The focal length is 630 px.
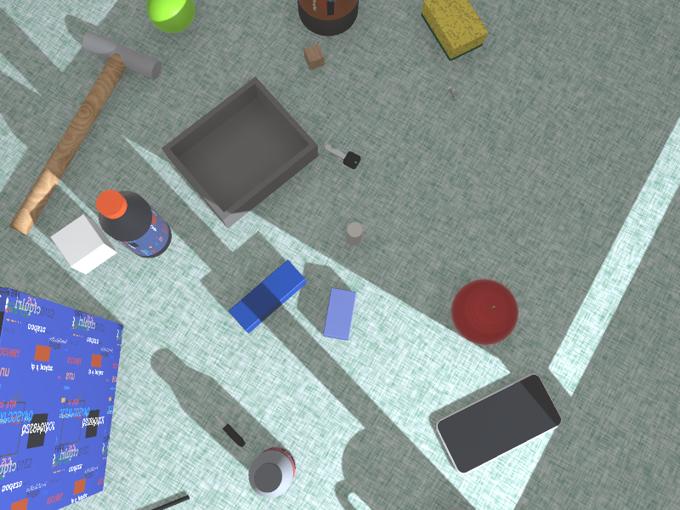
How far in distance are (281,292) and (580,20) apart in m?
0.59

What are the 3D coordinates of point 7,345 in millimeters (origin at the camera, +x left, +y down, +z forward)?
(282, 77, 532)

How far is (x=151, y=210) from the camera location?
76.1cm

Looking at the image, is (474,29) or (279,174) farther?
(474,29)

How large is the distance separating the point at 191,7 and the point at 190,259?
0.35m

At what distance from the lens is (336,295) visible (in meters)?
0.80

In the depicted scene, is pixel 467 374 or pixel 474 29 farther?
pixel 474 29

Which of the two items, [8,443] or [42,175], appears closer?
[8,443]

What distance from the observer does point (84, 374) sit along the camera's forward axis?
700 millimetres

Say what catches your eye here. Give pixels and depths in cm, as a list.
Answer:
- cube (83, 244): 79.3 cm
- sponge (454, 25): 88.0 cm
- bottle (272, 472): 68.6 cm
- hammer (82, 121): 85.7 cm

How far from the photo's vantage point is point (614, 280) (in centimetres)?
84.1

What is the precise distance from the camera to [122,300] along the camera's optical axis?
32.61 inches

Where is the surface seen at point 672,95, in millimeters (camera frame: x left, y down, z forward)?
(-477, -228, 900)

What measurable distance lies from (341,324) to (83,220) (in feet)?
1.16

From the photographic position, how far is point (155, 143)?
2.875 ft

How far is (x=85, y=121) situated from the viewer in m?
0.86

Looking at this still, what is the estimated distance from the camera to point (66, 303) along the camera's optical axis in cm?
82.7

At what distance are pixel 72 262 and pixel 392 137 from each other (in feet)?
1.49
